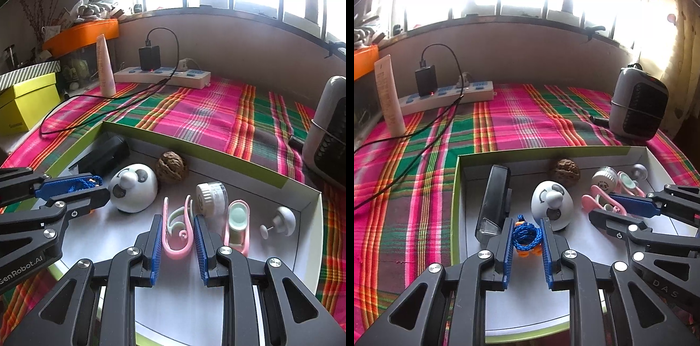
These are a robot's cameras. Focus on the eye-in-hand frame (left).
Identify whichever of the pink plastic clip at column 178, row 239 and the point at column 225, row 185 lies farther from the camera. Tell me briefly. The point at column 225, row 185 is further away.
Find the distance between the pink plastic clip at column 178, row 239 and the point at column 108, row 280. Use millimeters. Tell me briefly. About 60 millimeters, straight-line.
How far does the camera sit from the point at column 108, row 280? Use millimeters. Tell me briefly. Roughly 55 millimeters.
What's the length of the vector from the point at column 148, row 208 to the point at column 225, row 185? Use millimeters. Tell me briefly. The distance is about 74 millimeters.
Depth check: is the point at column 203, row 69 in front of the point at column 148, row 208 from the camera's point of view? no
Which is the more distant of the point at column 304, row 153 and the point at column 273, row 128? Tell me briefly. Probably the point at column 273, row 128.
